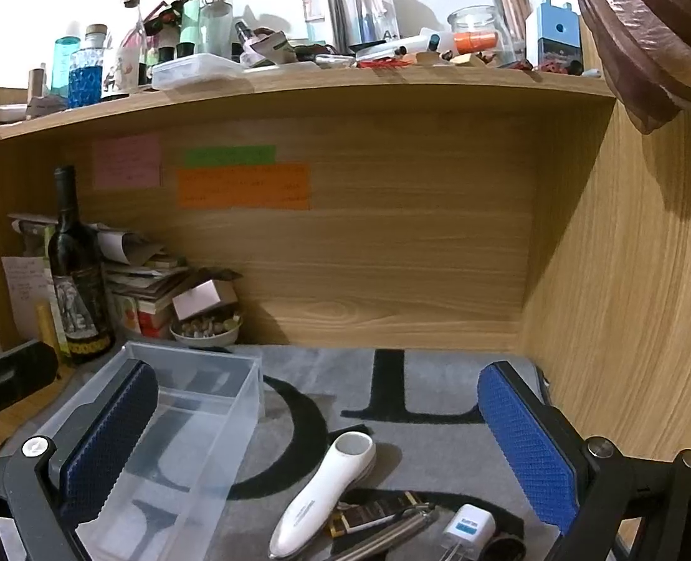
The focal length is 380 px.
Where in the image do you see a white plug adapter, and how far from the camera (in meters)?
(465, 528), 0.223 meters

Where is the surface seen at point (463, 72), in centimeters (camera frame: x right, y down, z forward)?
(9.6, -16.0, 26.0)

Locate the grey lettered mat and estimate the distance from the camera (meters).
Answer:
(389,382), 0.468 meters

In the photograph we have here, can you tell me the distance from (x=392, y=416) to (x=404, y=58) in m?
0.36

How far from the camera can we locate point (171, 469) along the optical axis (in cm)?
30.9

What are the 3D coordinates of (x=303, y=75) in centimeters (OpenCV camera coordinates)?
(-3.2, -16.2, 27.3)

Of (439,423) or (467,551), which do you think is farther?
(439,423)

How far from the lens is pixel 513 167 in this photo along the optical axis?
475mm

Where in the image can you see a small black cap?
(504, 553)

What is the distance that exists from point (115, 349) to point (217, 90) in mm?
365

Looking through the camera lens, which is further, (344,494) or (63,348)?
(63,348)

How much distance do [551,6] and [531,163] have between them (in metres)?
0.23

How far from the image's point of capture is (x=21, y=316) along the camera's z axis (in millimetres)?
449

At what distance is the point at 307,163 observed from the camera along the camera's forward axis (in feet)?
1.66

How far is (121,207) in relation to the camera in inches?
21.70

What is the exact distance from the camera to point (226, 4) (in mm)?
351

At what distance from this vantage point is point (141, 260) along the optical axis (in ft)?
1.67

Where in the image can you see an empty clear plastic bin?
(177, 463)

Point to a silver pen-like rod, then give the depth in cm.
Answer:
(373, 544), 23.8 cm

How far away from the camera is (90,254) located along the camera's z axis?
406 millimetres

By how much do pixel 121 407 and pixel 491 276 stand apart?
52.1 cm
